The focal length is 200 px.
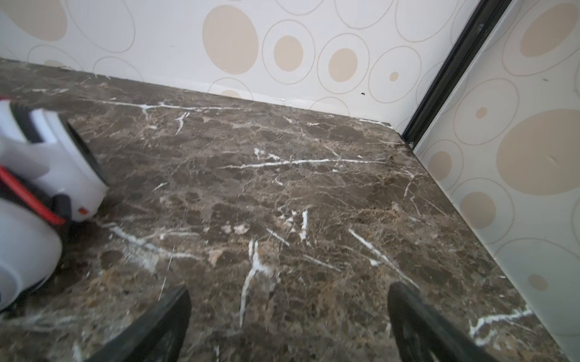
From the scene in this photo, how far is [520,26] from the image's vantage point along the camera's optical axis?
310 mm

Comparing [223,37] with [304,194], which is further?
[223,37]

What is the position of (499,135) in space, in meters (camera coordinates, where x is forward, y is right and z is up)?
(0.322, 0.333, 0.064)

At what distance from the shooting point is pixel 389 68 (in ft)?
1.362

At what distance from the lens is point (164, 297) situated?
0.270 ft

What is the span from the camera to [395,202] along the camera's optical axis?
0.950 feet

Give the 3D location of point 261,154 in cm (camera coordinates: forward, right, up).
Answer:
(31.3, -4.4, 3.4)

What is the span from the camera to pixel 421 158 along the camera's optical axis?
47.3 cm

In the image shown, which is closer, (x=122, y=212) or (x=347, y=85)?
(x=122, y=212)

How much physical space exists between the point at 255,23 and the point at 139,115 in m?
0.250

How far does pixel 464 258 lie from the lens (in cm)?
23.9

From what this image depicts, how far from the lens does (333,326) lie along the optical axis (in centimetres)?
16.7

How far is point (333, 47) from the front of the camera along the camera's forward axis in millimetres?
392

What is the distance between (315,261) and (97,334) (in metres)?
0.172

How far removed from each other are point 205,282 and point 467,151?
1.506 ft

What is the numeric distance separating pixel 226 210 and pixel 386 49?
0.407 m

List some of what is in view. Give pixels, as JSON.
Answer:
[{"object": "white headphones", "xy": [46, 163]}]

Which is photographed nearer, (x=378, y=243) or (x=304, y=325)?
(x=304, y=325)
